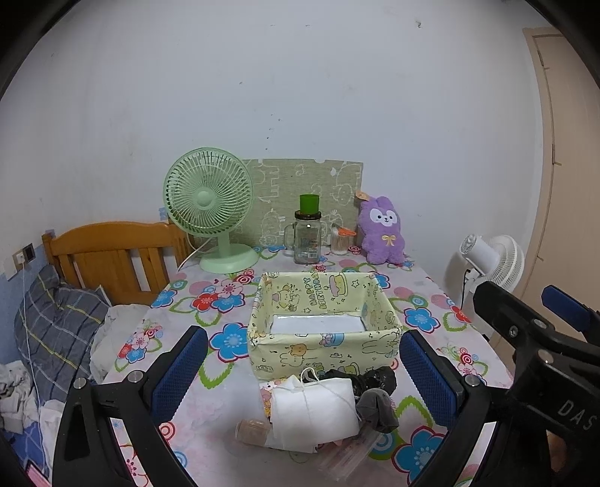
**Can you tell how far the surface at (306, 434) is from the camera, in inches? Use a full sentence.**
Judging by eye, the surface at (306, 434) is 7.4 inches from the camera.

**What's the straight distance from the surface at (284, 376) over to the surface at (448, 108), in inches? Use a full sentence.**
The vector from the surface at (284, 376) to the surface at (448, 108) has a length of 37.6 inches.

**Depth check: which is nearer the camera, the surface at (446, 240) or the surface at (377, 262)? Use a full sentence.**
Of the surface at (377, 262) and the surface at (446, 240), the one nearer the lens is the surface at (377, 262).

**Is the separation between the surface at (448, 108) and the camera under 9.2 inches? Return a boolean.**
False

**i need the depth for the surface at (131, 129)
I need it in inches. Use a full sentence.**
The range from the camera to the surface at (131, 129) is 21.0 inches.

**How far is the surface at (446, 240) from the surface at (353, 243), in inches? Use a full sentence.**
A straight line from the surface at (446, 240) to the surface at (353, 243) would be 16.3 inches long.

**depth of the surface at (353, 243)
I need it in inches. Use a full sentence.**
In this image, the depth of the surface at (353, 243) is roughly 30.9 inches.

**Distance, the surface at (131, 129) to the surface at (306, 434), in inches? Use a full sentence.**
Measured point to point, the surface at (131, 129) and the surface at (306, 434) are 36.9 inches apart.

